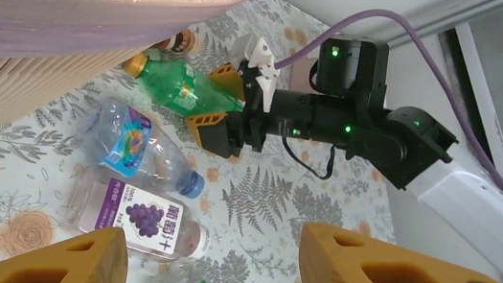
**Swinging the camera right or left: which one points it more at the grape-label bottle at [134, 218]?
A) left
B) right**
A

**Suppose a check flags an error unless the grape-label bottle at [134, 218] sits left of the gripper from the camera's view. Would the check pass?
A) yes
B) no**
A

